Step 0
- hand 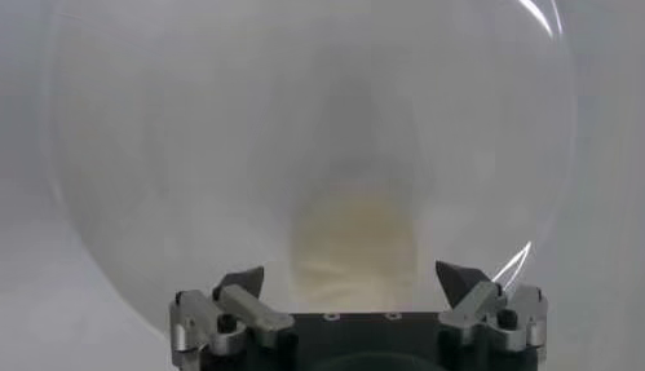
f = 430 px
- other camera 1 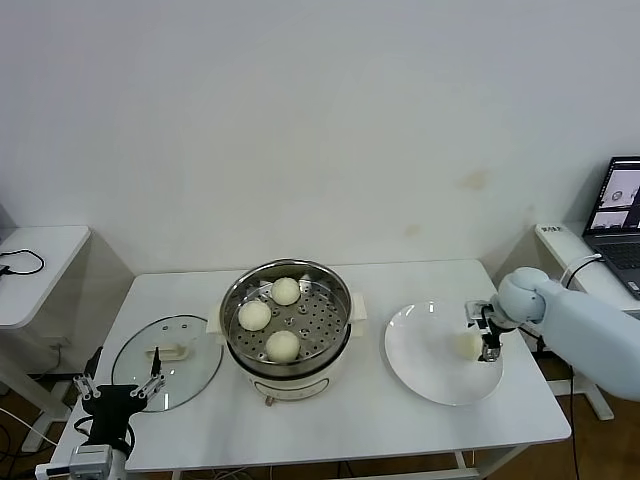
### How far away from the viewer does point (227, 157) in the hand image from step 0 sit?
approx. 252 millimeters

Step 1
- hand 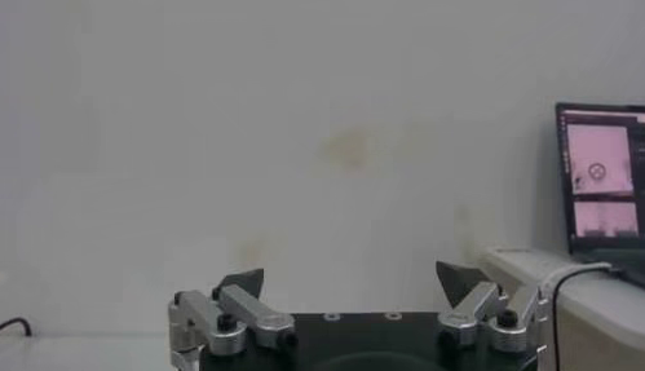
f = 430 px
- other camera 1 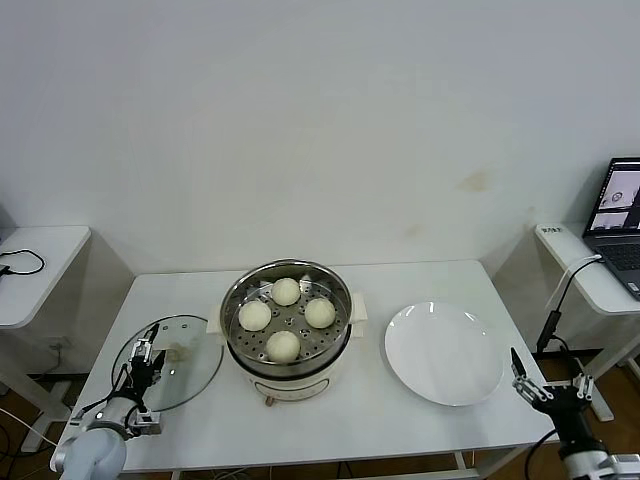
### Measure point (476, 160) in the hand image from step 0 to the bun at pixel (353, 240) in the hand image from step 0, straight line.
approx. 99 millimeters

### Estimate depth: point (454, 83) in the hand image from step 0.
approx. 274 millimeters

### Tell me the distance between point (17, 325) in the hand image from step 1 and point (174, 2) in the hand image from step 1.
approx. 581 millimeters

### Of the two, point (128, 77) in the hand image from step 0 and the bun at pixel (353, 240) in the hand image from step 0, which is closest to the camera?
point (128, 77) in the hand image from step 0

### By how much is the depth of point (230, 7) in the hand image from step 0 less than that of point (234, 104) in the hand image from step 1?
462 millimeters

